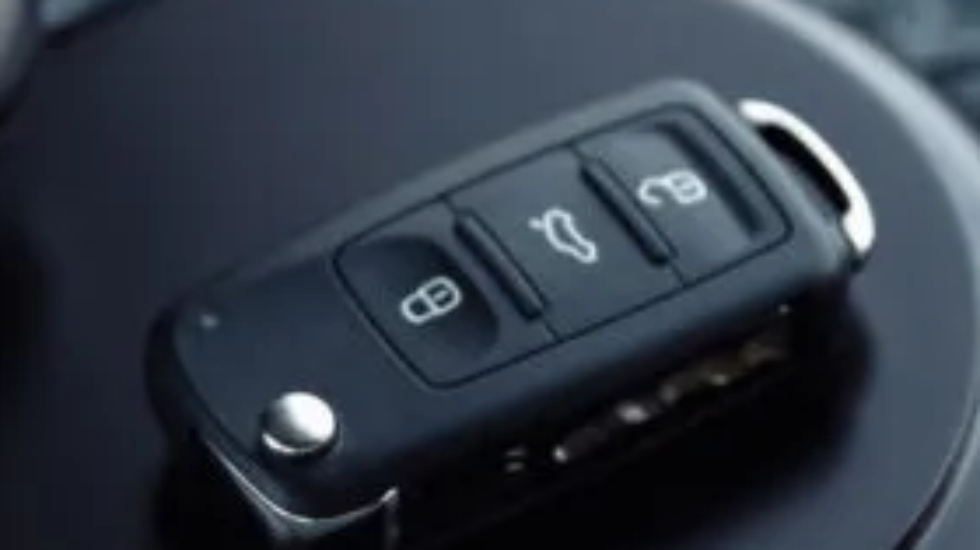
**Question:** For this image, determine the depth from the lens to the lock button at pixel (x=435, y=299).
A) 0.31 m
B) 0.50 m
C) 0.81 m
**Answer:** B

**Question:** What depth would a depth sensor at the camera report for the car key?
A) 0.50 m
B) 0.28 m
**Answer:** A

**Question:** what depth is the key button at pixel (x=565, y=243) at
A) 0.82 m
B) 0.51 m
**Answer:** B

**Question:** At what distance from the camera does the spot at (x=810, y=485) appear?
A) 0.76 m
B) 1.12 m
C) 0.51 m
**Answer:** C

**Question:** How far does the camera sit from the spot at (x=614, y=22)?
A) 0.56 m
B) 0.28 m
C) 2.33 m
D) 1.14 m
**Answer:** A

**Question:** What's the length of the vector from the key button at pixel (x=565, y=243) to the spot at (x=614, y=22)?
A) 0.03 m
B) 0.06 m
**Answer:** B

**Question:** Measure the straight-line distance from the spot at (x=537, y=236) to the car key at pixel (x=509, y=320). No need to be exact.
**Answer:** 0.01 m

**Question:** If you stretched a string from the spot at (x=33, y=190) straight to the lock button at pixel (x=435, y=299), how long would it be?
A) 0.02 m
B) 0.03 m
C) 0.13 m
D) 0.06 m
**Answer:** D

